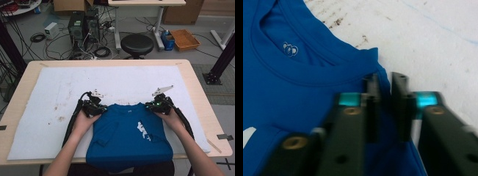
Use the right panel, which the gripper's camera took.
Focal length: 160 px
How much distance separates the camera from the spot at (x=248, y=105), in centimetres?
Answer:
Roughly 11.6 centimetres
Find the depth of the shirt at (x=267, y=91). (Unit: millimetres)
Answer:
Roughly 119 millimetres
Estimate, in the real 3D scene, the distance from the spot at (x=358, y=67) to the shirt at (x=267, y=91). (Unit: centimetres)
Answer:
Roughly 6.9 centimetres
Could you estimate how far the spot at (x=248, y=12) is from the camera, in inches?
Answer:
Roughly 6.1 inches
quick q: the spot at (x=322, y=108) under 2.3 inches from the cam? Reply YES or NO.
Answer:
NO
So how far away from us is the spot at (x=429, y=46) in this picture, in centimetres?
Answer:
Roughly 12.7 centimetres
